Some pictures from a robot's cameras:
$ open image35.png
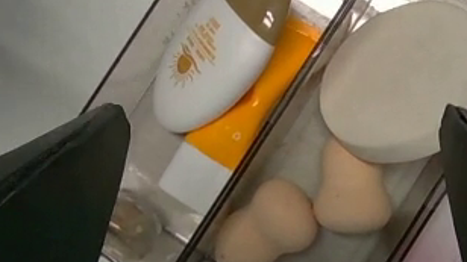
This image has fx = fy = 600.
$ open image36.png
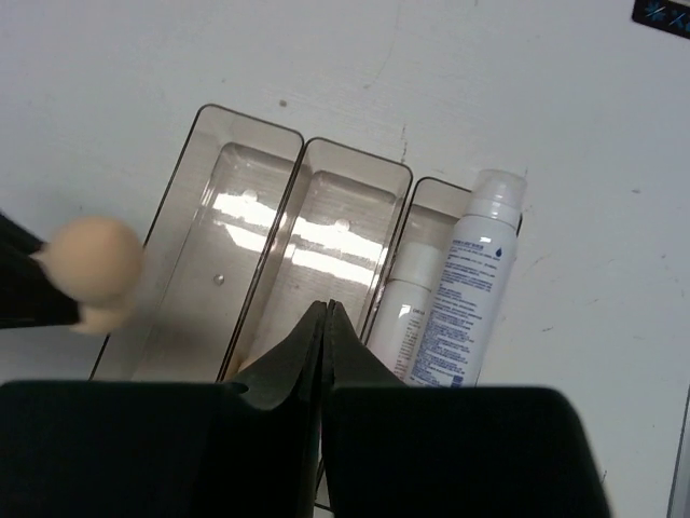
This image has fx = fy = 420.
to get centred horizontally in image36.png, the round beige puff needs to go right.
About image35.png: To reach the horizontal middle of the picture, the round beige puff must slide left.
